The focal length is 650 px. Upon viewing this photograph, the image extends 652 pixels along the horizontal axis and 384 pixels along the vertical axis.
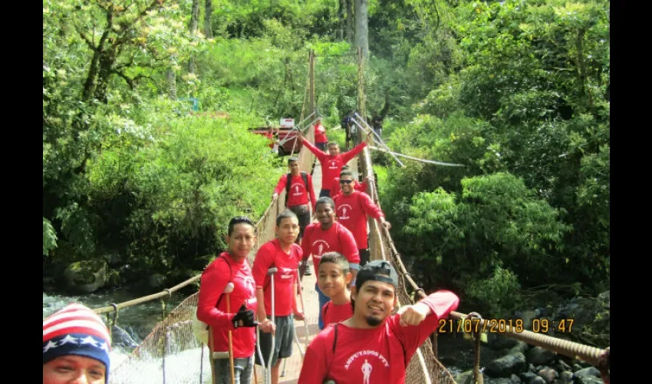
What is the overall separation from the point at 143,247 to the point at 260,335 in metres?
8.07

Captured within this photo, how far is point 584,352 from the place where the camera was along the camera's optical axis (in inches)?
59.9

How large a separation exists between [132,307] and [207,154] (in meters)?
2.69

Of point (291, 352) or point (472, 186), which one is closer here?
point (291, 352)

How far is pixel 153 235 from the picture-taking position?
1124 centimetres

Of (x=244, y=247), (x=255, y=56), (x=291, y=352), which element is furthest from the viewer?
(x=255, y=56)

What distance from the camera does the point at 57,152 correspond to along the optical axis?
9539mm

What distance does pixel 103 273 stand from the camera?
10.7m

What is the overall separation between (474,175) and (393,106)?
11.2m

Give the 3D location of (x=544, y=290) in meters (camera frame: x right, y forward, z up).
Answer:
(3.38, 10.08, -1.52)

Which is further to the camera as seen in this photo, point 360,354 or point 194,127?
point 194,127

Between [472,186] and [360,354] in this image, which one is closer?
[360,354]

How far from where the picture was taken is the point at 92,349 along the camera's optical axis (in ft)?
4.59

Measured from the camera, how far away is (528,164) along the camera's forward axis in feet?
34.9

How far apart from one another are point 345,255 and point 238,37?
25.3 m

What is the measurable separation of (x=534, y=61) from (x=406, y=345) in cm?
1015

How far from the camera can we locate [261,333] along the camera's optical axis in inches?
147

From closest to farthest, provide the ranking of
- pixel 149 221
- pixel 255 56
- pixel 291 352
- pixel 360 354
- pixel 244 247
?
1. pixel 360 354
2. pixel 244 247
3. pixel 291 352
4. pixel 149 221
5. pixel 255 56

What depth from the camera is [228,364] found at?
320 cm

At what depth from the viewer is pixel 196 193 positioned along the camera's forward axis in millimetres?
10508

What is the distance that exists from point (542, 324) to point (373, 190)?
3479 millimetres

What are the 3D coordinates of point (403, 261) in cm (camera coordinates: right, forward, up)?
(129, 1077, -115)

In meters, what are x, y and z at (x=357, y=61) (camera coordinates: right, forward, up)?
(1.02, 21.45, 4.30)
